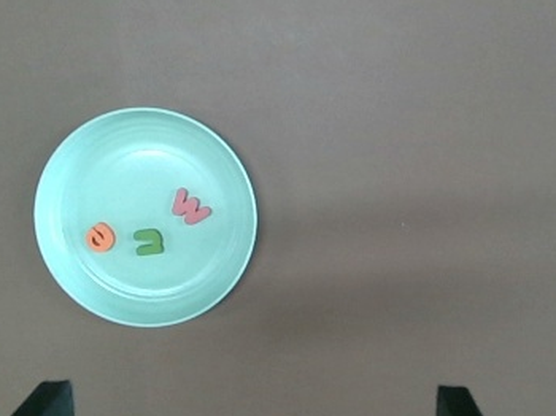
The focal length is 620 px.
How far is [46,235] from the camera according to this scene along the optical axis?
1.837 ft

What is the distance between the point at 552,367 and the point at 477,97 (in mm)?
263

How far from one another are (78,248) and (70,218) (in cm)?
2.9

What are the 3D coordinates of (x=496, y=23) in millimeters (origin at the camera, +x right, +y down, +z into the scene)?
(195, -165, 531)

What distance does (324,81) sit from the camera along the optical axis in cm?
54.8

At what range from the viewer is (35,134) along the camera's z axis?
56.9 cm

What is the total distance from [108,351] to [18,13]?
0.324 metres

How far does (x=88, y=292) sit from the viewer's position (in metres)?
0.572

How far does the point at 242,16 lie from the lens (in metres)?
0.542

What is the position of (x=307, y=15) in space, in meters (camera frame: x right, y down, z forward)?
(0.026, -0.172, 0.539)

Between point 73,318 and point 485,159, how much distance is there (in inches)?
16.22

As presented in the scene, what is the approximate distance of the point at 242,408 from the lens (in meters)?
0.600

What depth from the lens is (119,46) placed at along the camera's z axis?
552 millimetres

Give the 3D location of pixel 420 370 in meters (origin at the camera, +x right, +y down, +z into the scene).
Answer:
(0.134, 0.153, 0.583)

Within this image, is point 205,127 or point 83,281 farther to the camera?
point 83,281

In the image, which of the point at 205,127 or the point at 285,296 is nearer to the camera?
the point at 205,127

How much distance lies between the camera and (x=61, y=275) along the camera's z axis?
564 millimetres

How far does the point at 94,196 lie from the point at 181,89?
0.127m

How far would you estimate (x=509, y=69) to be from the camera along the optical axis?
1.761 ft

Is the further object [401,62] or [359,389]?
[359,389]
